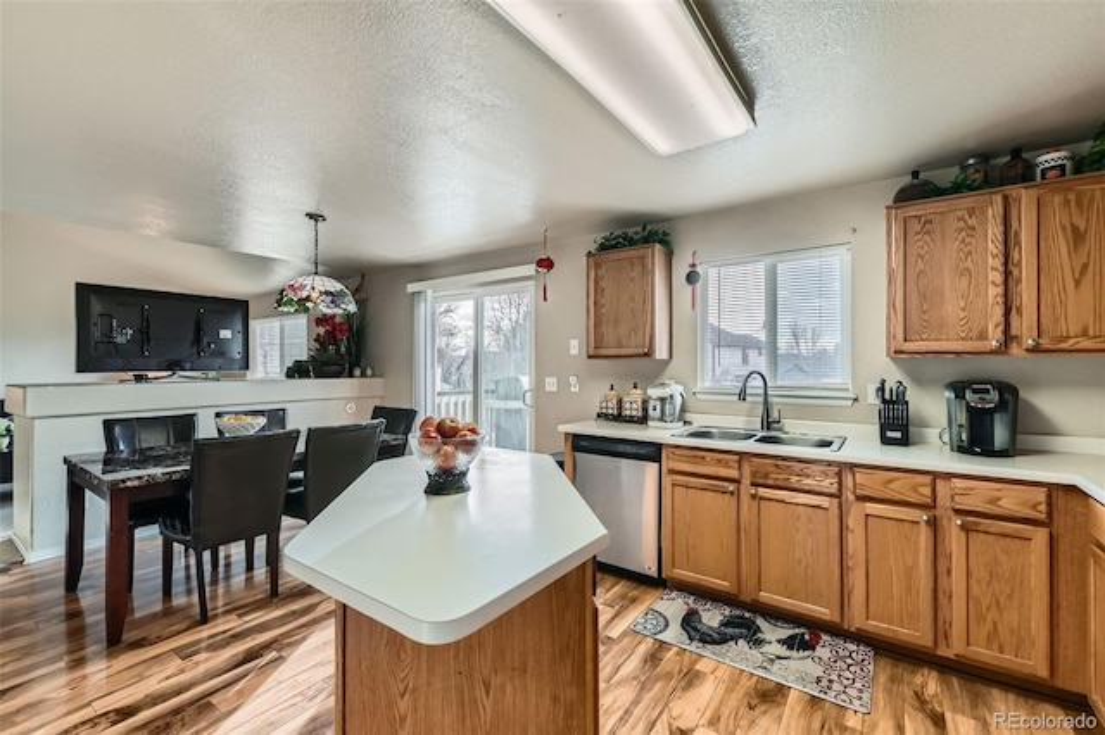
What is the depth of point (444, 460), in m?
1.556
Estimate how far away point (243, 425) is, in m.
2.799
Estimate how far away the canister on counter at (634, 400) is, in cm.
325.2
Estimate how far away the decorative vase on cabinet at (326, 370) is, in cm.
495.3
